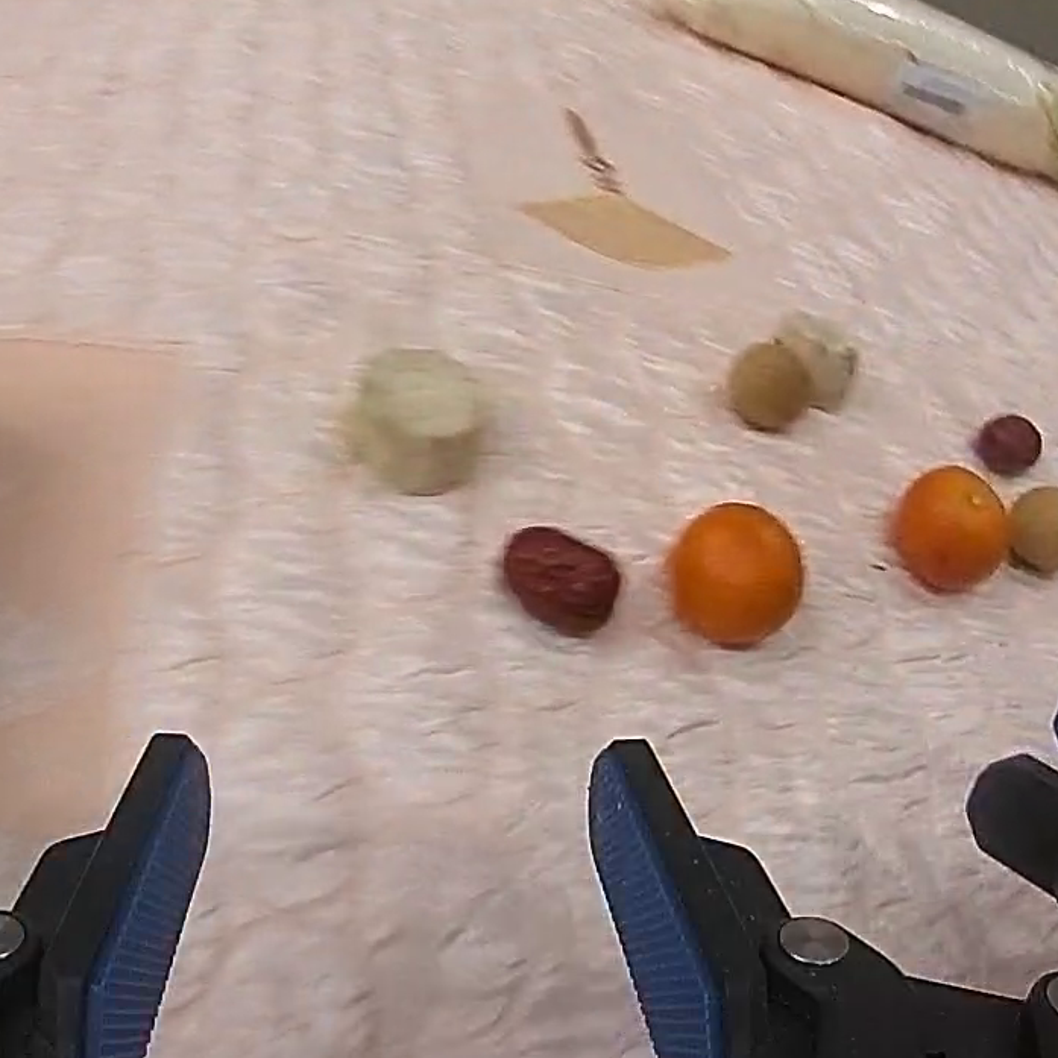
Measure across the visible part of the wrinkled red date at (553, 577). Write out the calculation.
Actual size ≈ 2.6 cm
Opposite edges: (503, 553), (612, 607)
Size in the image = √((612 − 503)² + (607 − 553)²) = 122 px
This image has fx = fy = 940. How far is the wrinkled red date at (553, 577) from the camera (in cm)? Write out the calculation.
Depth = focal length × actual size / size in the image = 940 × 2.6 / 122 = 20.0 cm
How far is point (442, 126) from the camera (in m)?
0.326
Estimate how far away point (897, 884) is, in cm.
17.8
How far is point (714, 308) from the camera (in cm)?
28.7
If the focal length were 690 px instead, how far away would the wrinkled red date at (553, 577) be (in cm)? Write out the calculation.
Depth = focal length × actual size / size in the image = 690 × 2.6 / 122 = 14.7 cm
